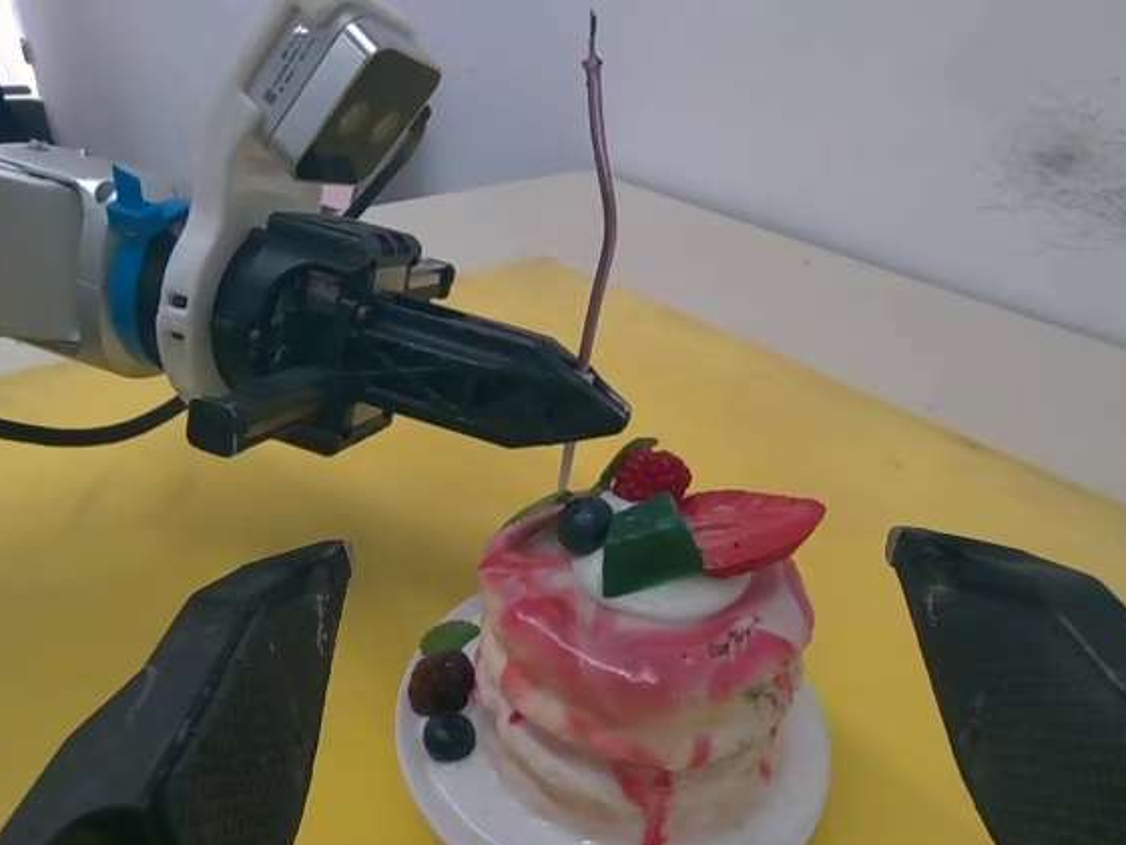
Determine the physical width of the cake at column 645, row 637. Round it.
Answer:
0.08 m, roughly.
